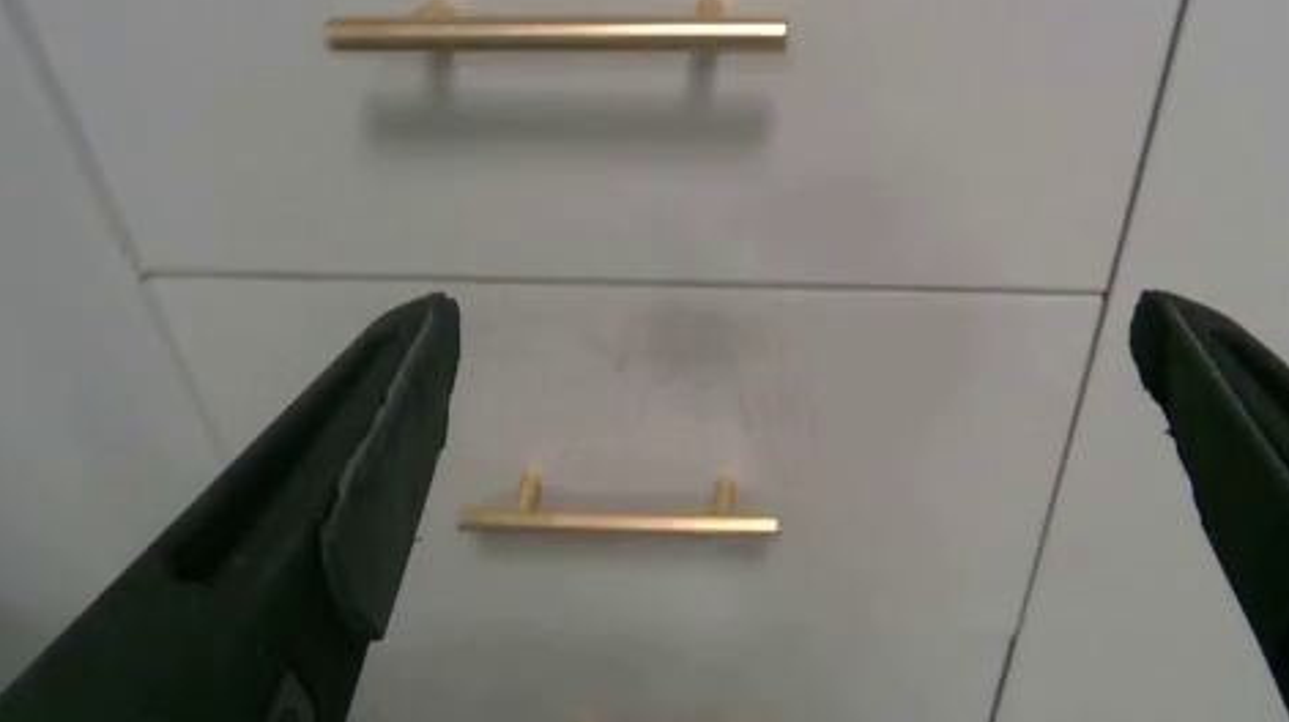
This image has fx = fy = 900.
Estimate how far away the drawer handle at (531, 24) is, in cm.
27.8
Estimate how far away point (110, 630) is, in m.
0.073
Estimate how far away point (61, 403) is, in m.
0.423
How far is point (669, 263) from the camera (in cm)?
36.3
